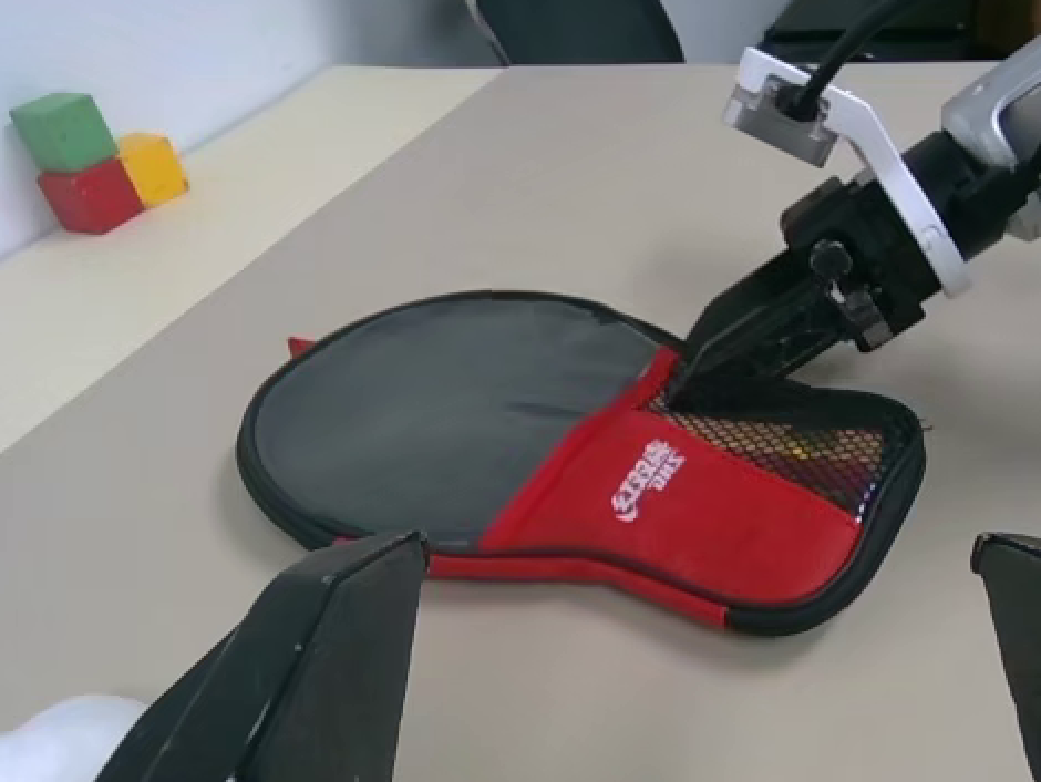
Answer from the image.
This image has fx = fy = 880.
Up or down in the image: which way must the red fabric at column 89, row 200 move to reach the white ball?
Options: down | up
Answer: down
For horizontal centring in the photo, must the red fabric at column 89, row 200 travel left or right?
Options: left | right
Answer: right
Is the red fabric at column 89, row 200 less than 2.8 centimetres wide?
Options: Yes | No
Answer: No
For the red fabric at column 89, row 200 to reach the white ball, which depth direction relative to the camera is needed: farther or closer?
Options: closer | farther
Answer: closer
